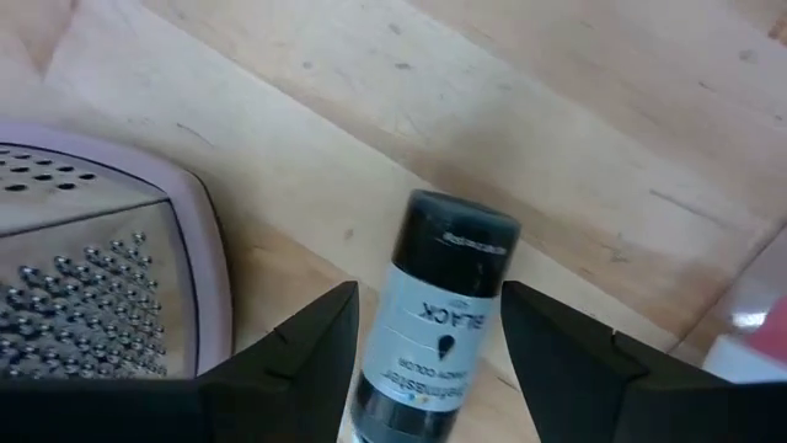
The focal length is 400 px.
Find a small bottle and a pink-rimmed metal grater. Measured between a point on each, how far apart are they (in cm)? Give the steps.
Small bottle: at (433, 332), depth ≈ 10.8 cm
Pink-rimmed metal grater: at (105, 289), depth ≈ 10.4 cm
Difference across the image ≈ 8.8 cm
Depth difference = 10.8 - 10.4 = 0.4 cm
Total distance = √(difference across the image² + depth difference²) = √(8.8² + 0.4²) = 8.8 cm
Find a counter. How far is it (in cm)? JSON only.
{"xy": [590, 147], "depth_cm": 12.5}
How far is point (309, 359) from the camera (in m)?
0.063
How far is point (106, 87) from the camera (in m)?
0.141
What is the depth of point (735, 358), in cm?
12.3
